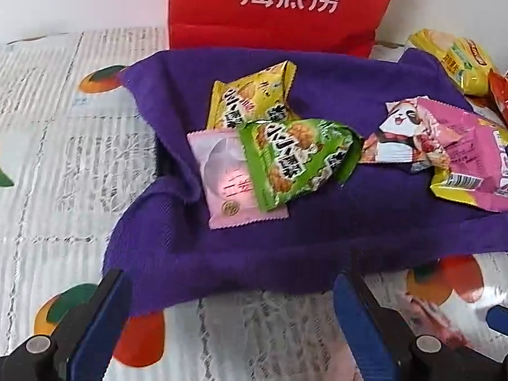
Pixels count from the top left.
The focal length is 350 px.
**To end up at the pale pink packet at (217, 151), should the purple towel at (384, 220) be nudged left or right?**
left

**Would the green snack packet at (290, 158) be too wide for fingers opened to 79 millimetres? Reply YES or NO.**
NO

**Could you check if the green snack packet at (290, 158) is to the left or right of the purple towel at (384, 220) in this image?**
left

**When the purple towel at (384, 220) is moved to the pale pink packet at (217, 151), is the motion up or down in the image?**
up

**On screen, must the purple towel at (384, 220) move down or up to reach the green snack packet at (290, 158)?**
up

